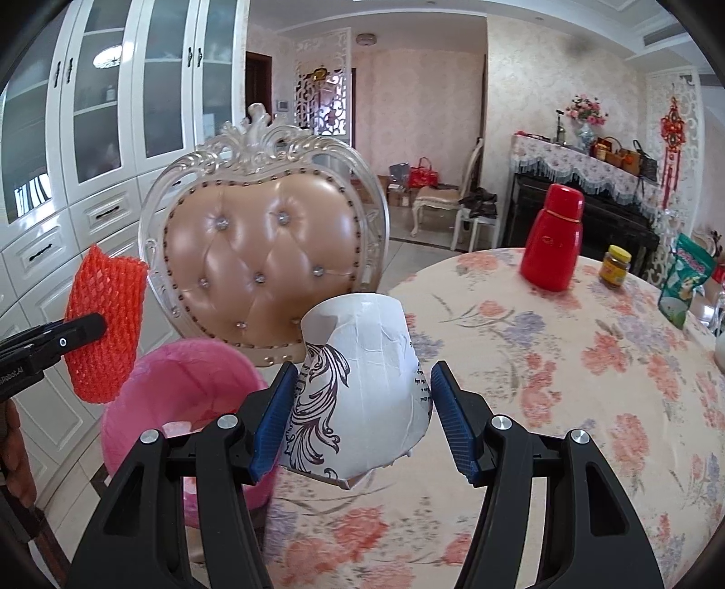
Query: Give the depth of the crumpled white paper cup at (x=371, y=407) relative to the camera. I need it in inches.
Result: 3.2 inches
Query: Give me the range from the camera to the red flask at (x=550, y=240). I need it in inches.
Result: 19.7 inches
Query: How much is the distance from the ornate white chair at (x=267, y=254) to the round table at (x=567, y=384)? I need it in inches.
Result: 22.4 inches
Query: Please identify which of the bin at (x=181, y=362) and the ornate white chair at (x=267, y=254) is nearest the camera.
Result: The bin
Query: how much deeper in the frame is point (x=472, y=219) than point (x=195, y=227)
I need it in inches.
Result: 68.1 inches
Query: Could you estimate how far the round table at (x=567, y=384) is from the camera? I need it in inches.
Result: 12.6 inches
